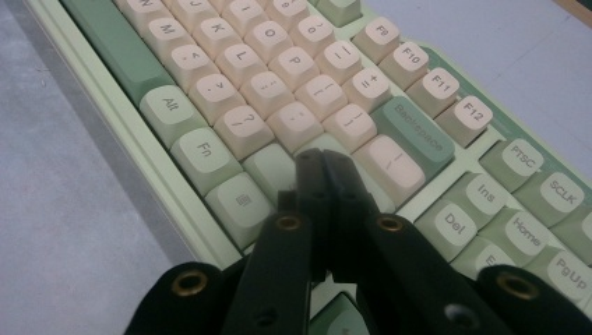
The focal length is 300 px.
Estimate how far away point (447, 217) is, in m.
0.112
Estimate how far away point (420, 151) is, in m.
0.121
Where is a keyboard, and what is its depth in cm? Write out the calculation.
Location: (293, 90)
Edge pixels: (100, 109), (576, 171)
Size in the image = √((576 − 100)² + (171 − 109)²) = 480 px
True size ≈ 20.7 cm
Depth = focal length × true size / size in the image = 300 × 20.7 / 480 = 12.9 cm
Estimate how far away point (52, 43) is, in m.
0.138
